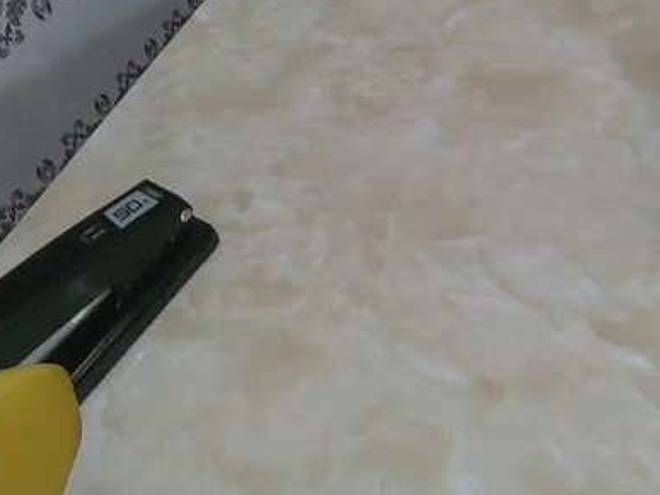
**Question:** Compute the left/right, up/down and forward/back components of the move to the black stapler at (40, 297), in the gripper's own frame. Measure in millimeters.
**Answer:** The gripper should go 133 mm to the left, 79 mm down and 124 mm forward.

